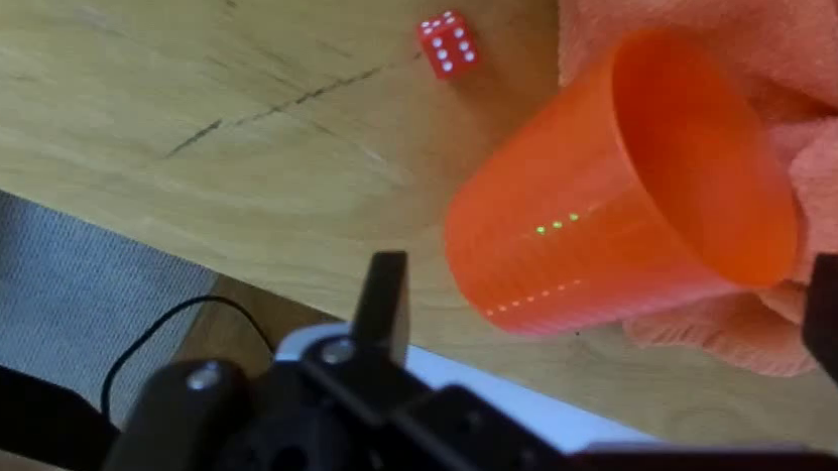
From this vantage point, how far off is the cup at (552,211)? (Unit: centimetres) 19.1 centimetres
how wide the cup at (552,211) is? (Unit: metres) 0.068 metres
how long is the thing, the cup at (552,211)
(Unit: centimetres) 10.0 centimetres
